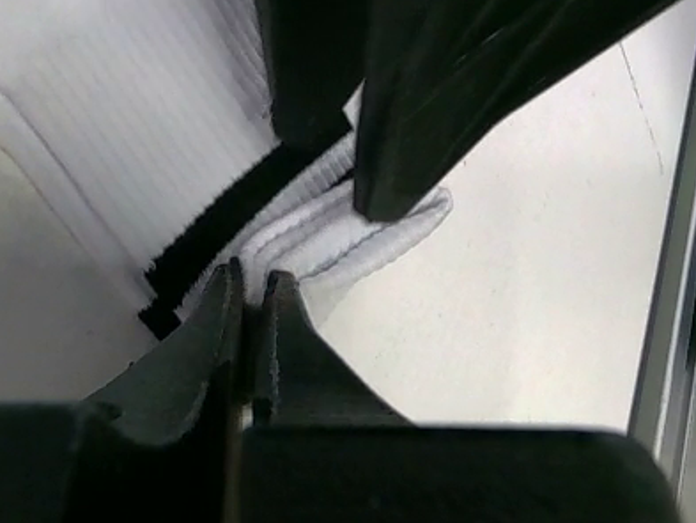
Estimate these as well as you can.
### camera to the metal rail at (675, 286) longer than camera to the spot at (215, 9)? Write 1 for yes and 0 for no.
1

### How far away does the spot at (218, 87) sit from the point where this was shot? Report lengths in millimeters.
About 165mm.

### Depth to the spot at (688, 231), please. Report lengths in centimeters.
Its depth is about 31.4cm.

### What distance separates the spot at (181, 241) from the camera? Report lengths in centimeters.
I'd estimate 15.2cm.

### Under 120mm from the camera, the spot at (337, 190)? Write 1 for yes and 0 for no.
0

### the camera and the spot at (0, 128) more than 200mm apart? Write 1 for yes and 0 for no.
0

